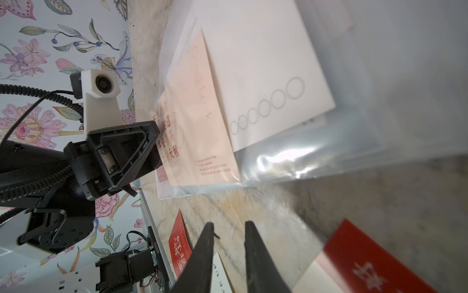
Question: Measure the sideways offset of the red card seen at (363, 269) from the jaws. Use m. Roughly is fine.
Answer: 0.06 m right.

Question: For alignment with the white card seen at (272, 87), what lateral step should the arm take (m)? Roughly is fine.
Answer: 0.02 m right.

Question: Along the hand's up/down axis, how far is the white card seen at (272, 87) from the gripper's pointing line (m)? Roughly is fine.
Answer: 0.07 m up.

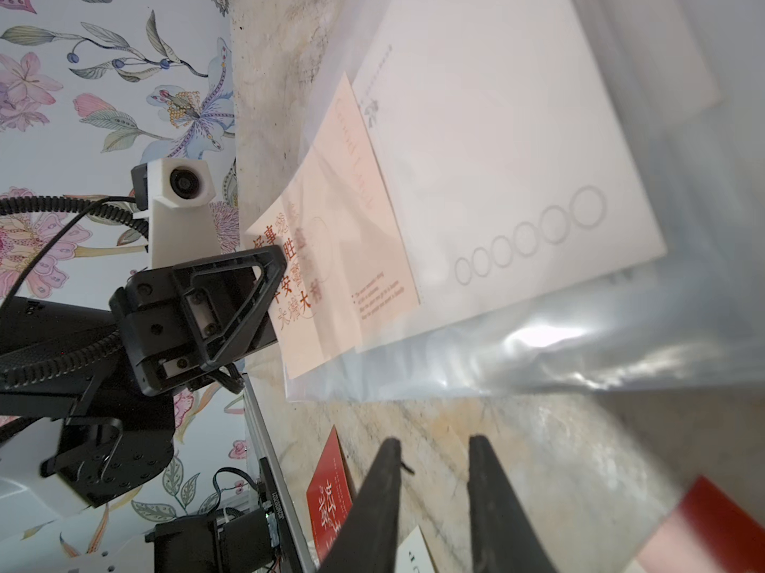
Question: Measure the sideways offset of the white card seen at (521, 205) from the jaws. Use m. Roughly is fine.
Answer: 0.02 m right.

Question: For alignment with the red card seen at (329, 500), what lateral step should the arm take (m)? Roughly is fine.
Answer: 0.09 m left.

Question: Along the hand's up/down axis, how far is the red card seen at (329, 500) from the gripper's pointing line (m)? Roughly is fine.
Answer: 0.21 m down.

